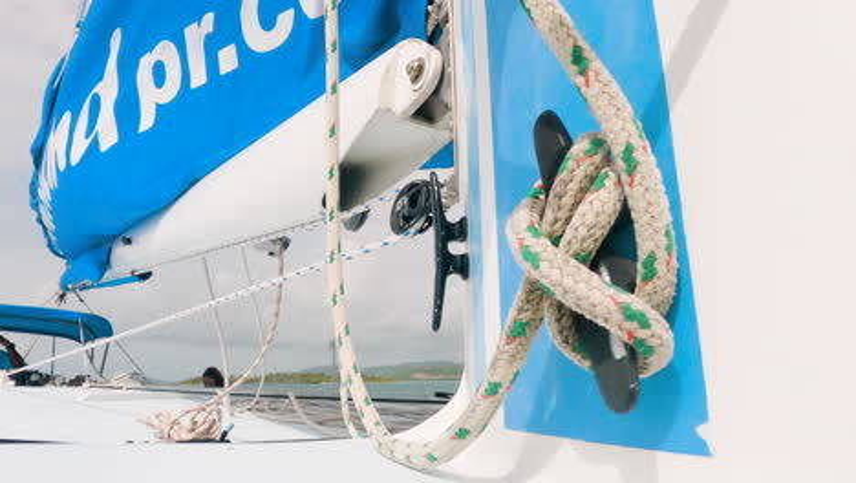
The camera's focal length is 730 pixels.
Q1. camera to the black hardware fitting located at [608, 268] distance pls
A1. 45.6 cm

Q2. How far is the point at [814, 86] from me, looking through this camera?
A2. 40.5 cm

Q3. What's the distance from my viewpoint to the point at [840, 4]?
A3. 39.9 cm

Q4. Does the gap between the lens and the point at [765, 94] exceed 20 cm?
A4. Yes

